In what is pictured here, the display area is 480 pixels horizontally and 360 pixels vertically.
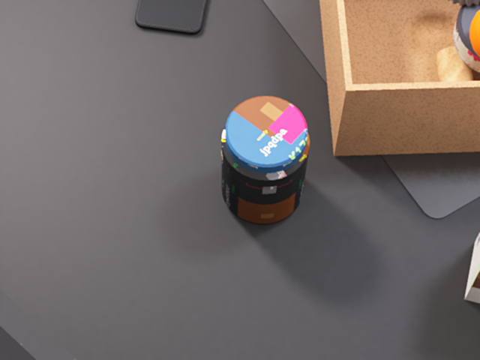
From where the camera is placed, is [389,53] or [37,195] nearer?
[37,195]

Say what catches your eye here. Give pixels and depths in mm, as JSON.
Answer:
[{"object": "jar", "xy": [264, 160], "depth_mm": 975}]

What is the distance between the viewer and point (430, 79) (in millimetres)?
1148

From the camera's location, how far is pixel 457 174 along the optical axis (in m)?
1.10

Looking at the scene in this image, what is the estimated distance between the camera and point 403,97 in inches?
40.02

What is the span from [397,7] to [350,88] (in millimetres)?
220

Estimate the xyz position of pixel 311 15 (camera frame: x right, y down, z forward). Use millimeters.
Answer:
(74, -171, 1185)

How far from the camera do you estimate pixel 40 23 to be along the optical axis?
117.7 centimetres

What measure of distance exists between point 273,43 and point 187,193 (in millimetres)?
192

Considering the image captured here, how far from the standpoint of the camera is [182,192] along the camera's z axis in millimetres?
1090

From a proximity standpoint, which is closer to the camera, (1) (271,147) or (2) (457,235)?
(1) (271,147)

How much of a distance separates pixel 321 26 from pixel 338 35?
13.9 cm

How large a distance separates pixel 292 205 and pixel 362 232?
0.241 ft

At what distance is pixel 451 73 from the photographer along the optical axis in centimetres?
111.4

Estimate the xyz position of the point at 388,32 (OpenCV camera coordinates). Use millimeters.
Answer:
(153, -151, 1173)

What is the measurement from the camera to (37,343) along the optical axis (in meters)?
0.85

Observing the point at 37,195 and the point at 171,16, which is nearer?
the point at 37,195

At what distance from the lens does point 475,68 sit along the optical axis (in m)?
1.11
